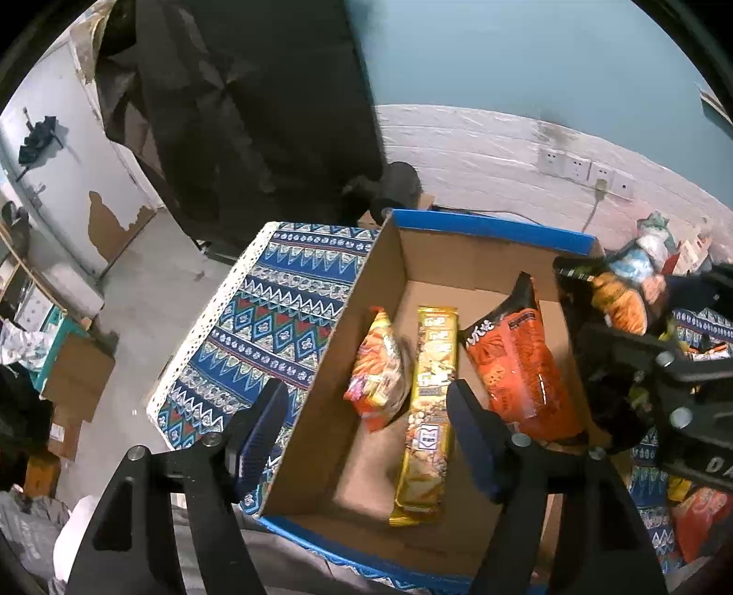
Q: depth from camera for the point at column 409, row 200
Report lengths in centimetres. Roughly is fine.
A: 82 cm.
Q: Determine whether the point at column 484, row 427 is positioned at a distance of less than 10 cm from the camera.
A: Yes.
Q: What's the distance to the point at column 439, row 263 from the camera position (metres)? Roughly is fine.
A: 0.33 m.
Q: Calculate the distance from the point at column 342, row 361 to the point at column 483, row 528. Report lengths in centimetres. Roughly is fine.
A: 20 cm.
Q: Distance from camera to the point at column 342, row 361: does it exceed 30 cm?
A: No.
